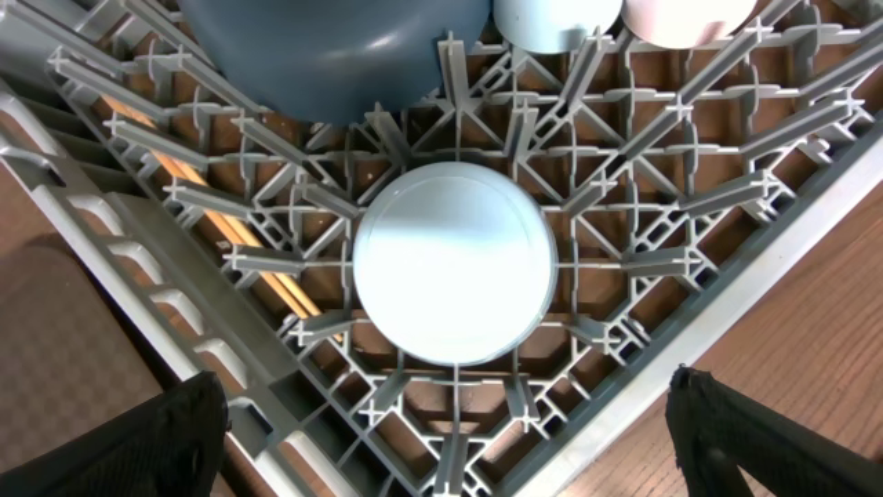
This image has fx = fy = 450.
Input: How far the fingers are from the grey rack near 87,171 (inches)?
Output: Approximately 12.3 in
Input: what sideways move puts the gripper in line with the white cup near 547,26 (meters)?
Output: Right by 0.060 m
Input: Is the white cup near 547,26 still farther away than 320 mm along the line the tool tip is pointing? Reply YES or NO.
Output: NO
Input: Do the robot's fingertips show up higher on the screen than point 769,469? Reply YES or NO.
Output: YES
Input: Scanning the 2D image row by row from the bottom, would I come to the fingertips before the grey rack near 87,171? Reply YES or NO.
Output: YES
